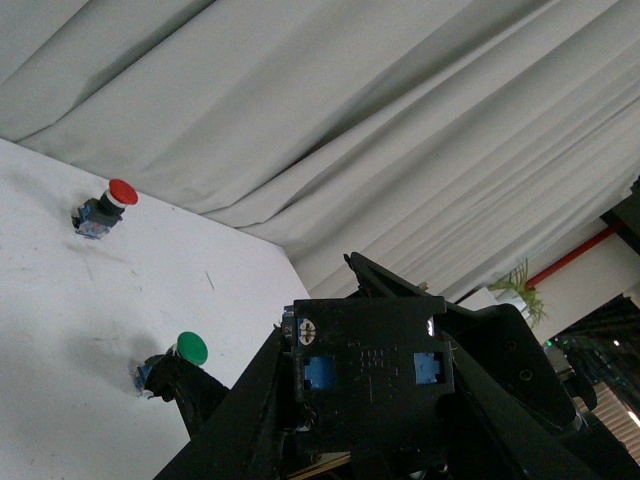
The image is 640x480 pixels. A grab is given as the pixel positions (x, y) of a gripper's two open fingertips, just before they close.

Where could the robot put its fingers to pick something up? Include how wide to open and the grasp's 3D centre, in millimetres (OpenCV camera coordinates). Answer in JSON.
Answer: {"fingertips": [[84, 199], [130, 211]], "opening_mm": 67, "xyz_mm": [-258, -49, 484]}

